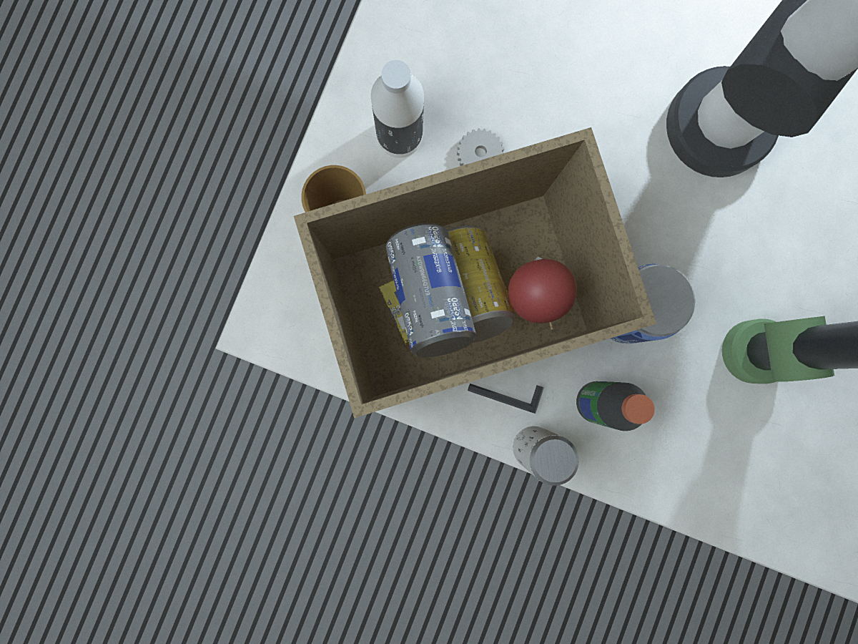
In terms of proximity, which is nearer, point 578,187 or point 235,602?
point 578,187

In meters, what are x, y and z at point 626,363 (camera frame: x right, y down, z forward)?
(0.250, 0.052, 0.884)

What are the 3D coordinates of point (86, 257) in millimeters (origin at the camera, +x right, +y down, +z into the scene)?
(-763, -144, 1556)

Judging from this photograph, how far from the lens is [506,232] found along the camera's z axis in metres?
0.89

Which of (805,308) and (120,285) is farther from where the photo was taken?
(120,285)

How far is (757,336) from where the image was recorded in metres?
0.84

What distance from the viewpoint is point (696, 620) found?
60.20 inches

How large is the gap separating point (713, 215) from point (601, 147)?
16.8 cm

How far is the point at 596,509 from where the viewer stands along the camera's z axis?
1541 mm

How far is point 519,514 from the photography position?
1.54 meters

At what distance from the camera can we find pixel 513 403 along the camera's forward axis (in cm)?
86.9

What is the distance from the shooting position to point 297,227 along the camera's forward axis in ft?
2.18

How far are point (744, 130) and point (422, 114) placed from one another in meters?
0.38

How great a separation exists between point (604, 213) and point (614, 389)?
195mm

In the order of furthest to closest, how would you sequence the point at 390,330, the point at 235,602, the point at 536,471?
the point at 235,602, the point at 390,330, the point at 536,471

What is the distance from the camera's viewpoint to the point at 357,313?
0.88m

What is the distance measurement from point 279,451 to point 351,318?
2.475 feet
